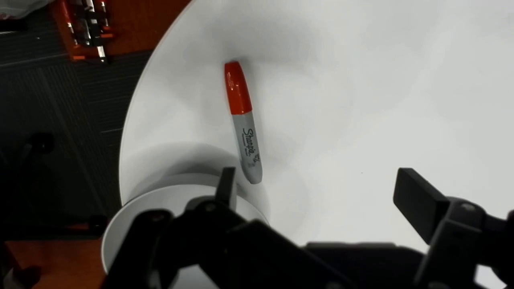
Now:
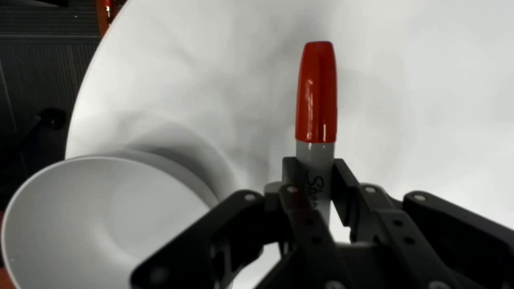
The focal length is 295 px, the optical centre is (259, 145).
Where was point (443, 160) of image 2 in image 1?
[406, 129]
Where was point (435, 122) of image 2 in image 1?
[396, 103]
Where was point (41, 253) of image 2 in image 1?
hidden
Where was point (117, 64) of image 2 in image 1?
[147, 110]
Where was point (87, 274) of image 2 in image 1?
hidden
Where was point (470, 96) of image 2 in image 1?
[418, 80]
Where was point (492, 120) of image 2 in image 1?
[436, 93]
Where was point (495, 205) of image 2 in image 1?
[448, 152]
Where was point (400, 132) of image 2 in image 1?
[372, 115]
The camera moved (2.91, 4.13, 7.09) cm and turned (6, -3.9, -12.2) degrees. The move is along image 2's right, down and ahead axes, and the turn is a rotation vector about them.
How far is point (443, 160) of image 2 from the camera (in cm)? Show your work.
Same point in image 1: (406, 129)
Lens distortion: small
Corrected for the turn = (406, 129) rotated by (-6, 3.9, 12.2) degrees = (429, 195)
Shift in y = 195 - 160 = 35 px
Pixels from centre = 195 - 145 = 50 px
Depth = (focal length * move down - pixels from centre * move ahead) / shift = (295 * 4.13 - 50 * 7.09) / 35 = (1218.35 - 354.5) / 35 = 863.85 / 35 = 24.7 cm
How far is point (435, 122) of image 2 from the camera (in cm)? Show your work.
Same point in image 1: (396, 103)
Lens distortion: small
Corrected for the turn = (396, 103) rotated by (-6, 3.9, 12.2) degrees = (423, 166)
Shift in y = 166 - 122 = 44 px
Pixels from centre = 166 - 145 = 21 px
Depth = (focal length * move down - pixels from centre * move ahead) / shift = (295 * 4.13 - 21 * 7.09) / 44 = (1218.35 - 148.89) / 44 = 1069.46 / 44 = 24.3 cm
